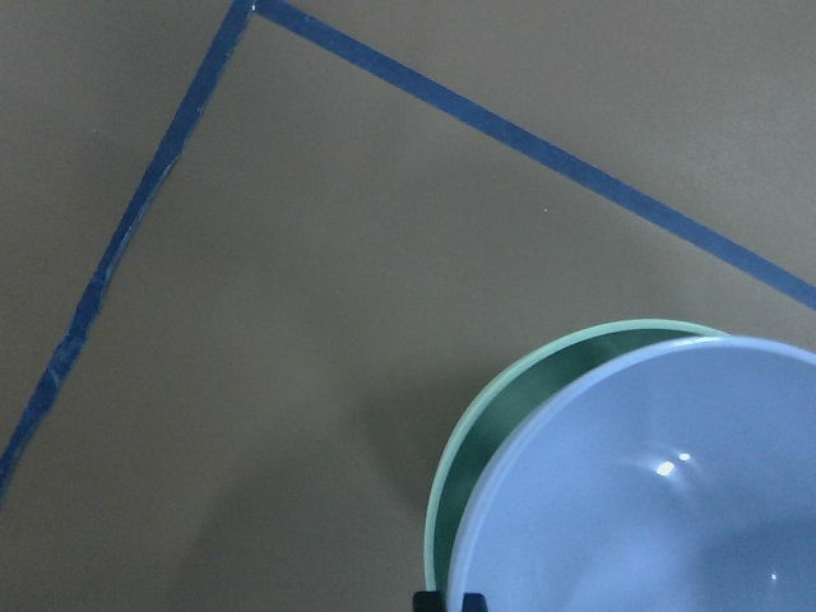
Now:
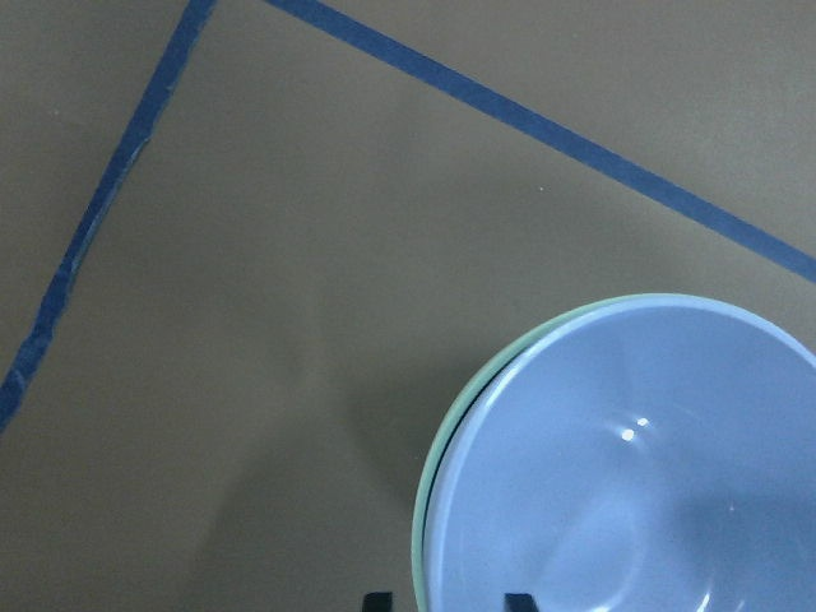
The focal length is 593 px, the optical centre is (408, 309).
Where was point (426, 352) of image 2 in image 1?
[434, 361]
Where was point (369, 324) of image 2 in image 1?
[381, 334]
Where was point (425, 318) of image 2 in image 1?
[434, 329]
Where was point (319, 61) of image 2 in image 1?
[340, 88]
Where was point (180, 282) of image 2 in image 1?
[206, 291]
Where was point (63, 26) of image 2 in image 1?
[103, 51]
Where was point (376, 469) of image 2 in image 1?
[385, 471]
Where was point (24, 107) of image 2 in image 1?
[66, 126]
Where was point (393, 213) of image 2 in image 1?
[406, 230]
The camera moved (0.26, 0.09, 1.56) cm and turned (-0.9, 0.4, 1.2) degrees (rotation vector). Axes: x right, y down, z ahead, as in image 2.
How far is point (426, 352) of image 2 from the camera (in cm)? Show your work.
In image 1: (434, 361)
Lens distortion: small
With the camera's turn undone = (434, 361) rotated by (0.9, -0.4, -1.2) degrees = (431, 351)
Parallax in x = 431 - 426 = 5 px, too small to triangulate
Estimated depth ≈ 24.0 cm
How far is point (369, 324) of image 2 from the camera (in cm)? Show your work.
In image 1: (381, 334)
Lens distortion: small
With the camera's turn undone = (381, 334) rotated by (0.9, -0.4, -1.2) degrees = (377, 325)
Parallax in x = 377 - 369 = 8 px, too small to triangulate
Estimated depth ≈ 23.7 cm
